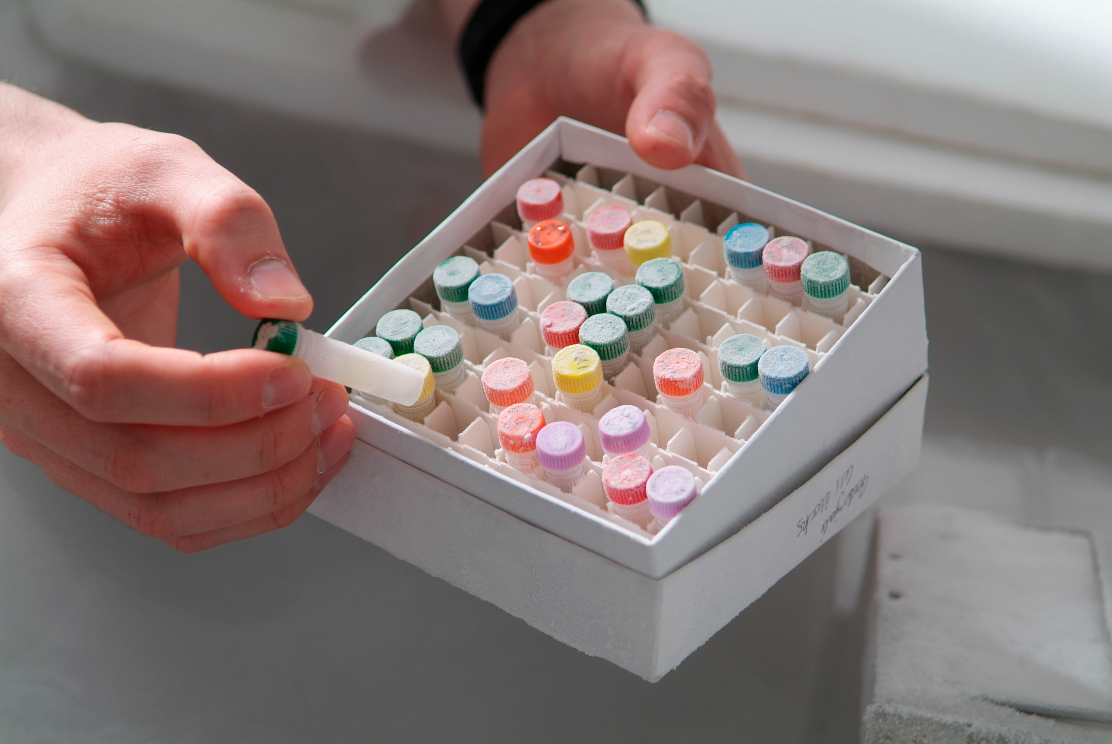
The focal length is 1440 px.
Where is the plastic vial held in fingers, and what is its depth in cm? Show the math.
Position in the image: (340, 360)
Edges: (256, 329), (423, 392)
Apparent size = √((423 - 256)² + (392 - 329)²) = 178 px
Actual size ≈ 4.6 cm
Depth = focal length · actual size / apparent size = 1440 · 4.6 / 178 = 37.2 cm
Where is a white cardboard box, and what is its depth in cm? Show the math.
Position in the image: (719, 524)
Edges: (310, 511), (924, 368)
Apparent size = √((924 - 310)² + (511 - 368)²) = 630 px
Actual size ≈ 16.7 cm
Depth = focal length · actual size / apparent size = 1440 · 16.7 / 630 = 38.2 cm
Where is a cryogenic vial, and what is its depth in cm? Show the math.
Position in the image: (562, 454)
Edges: (557, 422), (567, 493)
Apparent size = √((567 - 557)² + (493 - 422)²) = 72 px
Actual size ≈ 1.9 cm
Depth = focal length · actual size / apparent size = 1440 · 1.9 / 72 = 38.0 cm
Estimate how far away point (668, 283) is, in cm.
40.8
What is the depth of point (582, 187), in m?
0.450
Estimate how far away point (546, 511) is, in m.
0.355
